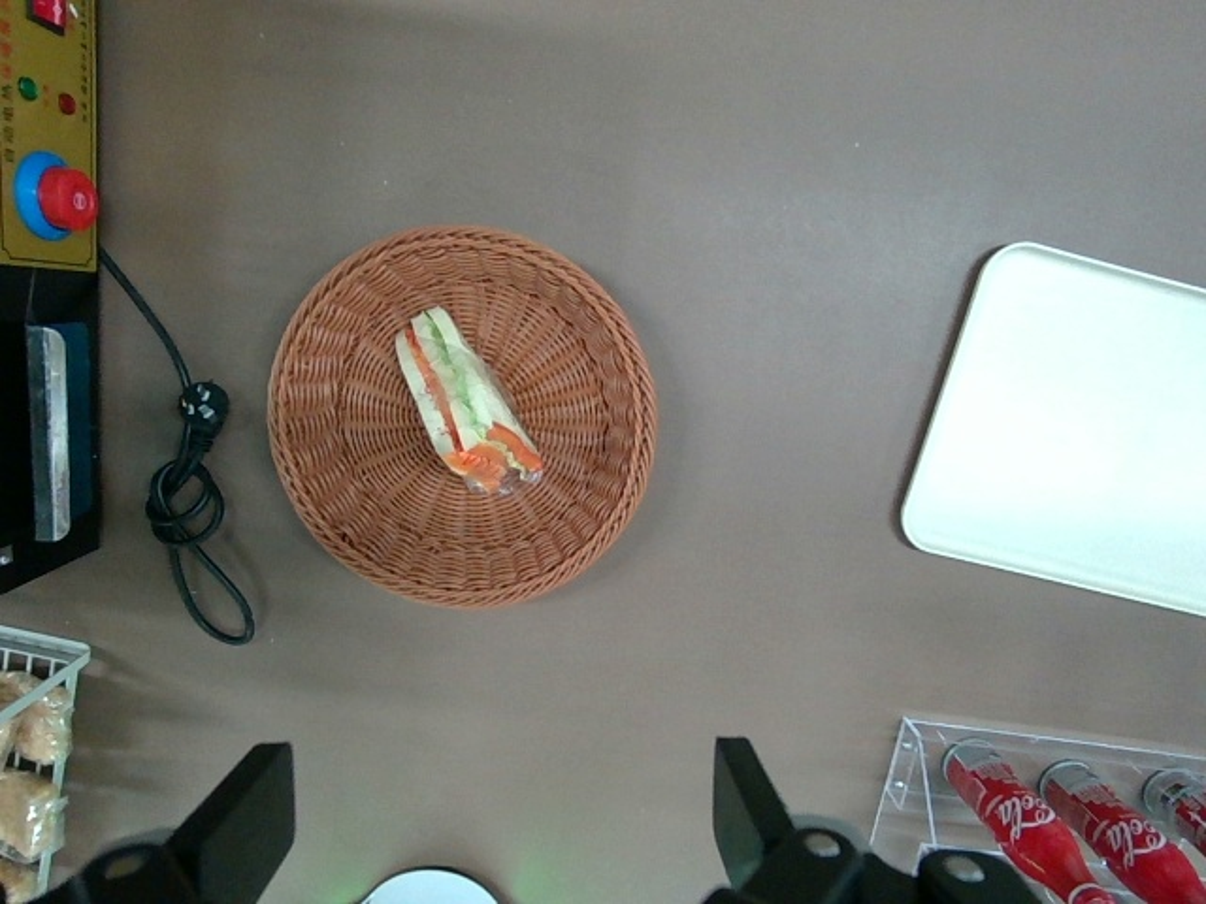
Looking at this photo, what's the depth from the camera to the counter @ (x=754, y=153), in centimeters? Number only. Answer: 57.7
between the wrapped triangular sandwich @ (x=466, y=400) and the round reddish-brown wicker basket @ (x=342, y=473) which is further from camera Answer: round reddish-brown wicker basket
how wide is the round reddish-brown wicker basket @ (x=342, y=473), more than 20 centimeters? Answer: Yep.
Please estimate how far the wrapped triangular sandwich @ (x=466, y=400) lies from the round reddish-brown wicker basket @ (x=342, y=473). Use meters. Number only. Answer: 0.155
